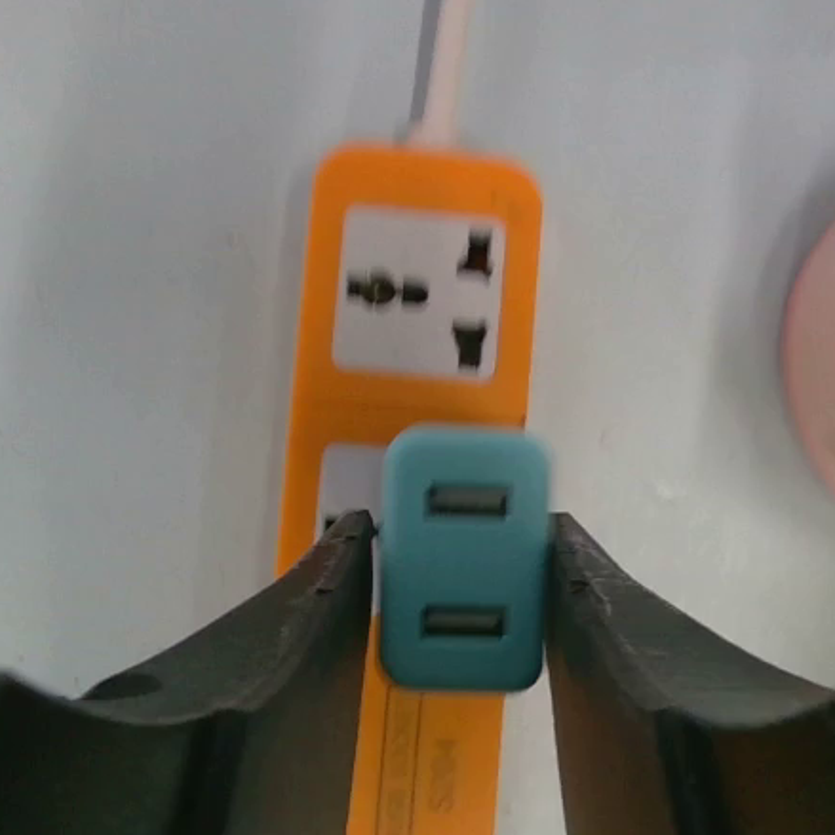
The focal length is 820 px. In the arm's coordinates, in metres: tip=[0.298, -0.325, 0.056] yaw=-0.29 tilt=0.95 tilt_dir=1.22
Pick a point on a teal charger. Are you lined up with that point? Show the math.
Teal charger: pixel (463, 537)
Spot straight below the gripper: (457, 539)
Gap right in the picture: about 0.000 m
Gap up in the picture: about 0.001 m
Picture right, in the arm's axes = (cos(yaw), sin(yaw)) = (cos(-0.29), sin(-0.29)) = (0.958, -0.286)
Picture up, in the arm's axes = (-sin(yaw), cos(yaw)) = (0.286, 0.958)
Move = gap right * picture right + gap up * picture up = 0.000 * (0.958, -0.286) + 0.001 * (0.286, 0.958) = (0.000, 0.001) m
New position = tip + move = (0.298, -0.325) + (0.000, 0.001) = (0.298, -0.324) m
Distance to move = sqrt(0.000^2 + 0.001^2) = 0.001 m
Lined up (within 0.02 m)? 0.001 < 0.02, so yes
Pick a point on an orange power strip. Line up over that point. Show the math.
Orange power strip: pixel (428, 215)
Spot straight below the gripper: (457, 539)
Gap right in the picture: about -0.004 m
Gap up in the picture: about 0.066 m
Picture right, in the arm's axes = (cos(yaw), sin(yaw)) = (cos(-0.29), sin(-0.29)) = (0.958, -0.286)
Picture up, in the arm's axes = (-sin(yaw), cos(yaw)) = (0.286, 0.958)
Move = gap right * picture right + gap up * picture up = -0.004 * (0.958, -0.286) + 0.066 * (0.286, 0.958) = (0.015, 0.064) m
New position = tip + move = (0.298, -0.325) + (0.015, 0.064) = (0.313, -0.261) m
Distance to move = sqrt(0.015^2 + 0.064^2) = 0.066 m
Lined up to begin with (within 0.02 m)? 0.066 >= 0.02, so no
